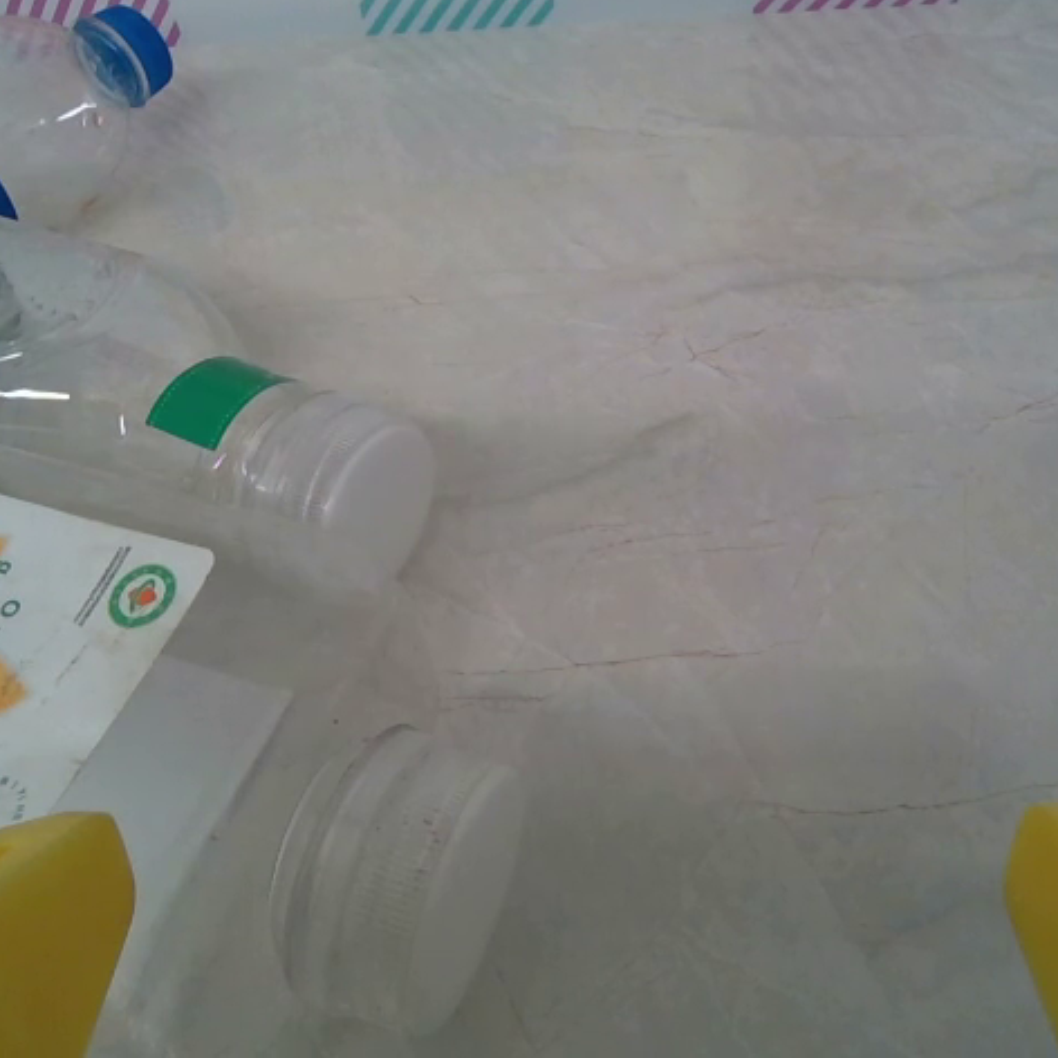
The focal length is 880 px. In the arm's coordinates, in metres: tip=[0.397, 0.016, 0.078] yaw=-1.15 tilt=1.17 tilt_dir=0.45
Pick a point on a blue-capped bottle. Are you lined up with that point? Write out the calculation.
Blue-capped bottle: at (3, 117)
Spot straight below the gripper: (592, 1002)
Error right in the picture ≈ -0.187 m
Error up in the picture ≈ 0.257 m
Picture right, in the arm's axes = (cos(yaw), sin(yaw)) = (cos(-1.15), sin(-1.15)) = (0.408, -0.913)
Picture up, in the arm's axes = (-sin(yaw), cos(yaw)) = (0.913, 0.408)
Move = error right × picture right + error up × picture up = -0.187 × (0.408, -0.913) + 0.257 × (0.913, 0.408) = (0.158, 0.276) m
Goal = tip + move = (0.397, 0.016) + (0.158, 0.276) = (0.555, 0.292) m
Length of the move = √(0.158² + 0.276²) = 0.318 m
Lined up (within 0.02 m)? 0.318 ≥ 0.02, so no
